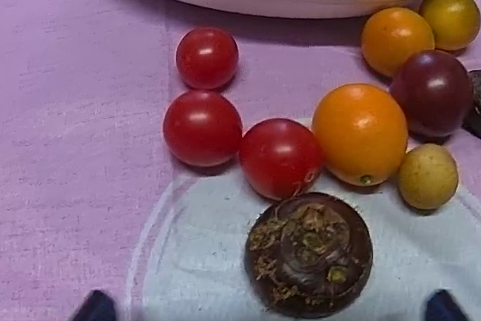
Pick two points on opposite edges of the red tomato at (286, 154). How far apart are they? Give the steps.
Actual span: about 2.8 cm
Edge pixels: (244, 172), (318, 142)
Span in the image = sqrt((318 - 244)^2 + (172 - 142)^2) = 80 px
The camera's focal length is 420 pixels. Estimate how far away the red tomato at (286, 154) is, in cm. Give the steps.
Depth = focal length * actual span / span in the image = 420 * 2.8 / 80 = 14.7 cm
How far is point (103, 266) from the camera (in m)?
0.14
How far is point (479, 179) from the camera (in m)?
0.17
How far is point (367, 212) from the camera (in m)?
0.16
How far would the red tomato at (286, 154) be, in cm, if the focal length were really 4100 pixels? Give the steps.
Depth = focal length * actual span / span in the image = 4100 * 2.8 / 80 = 143.5 cm
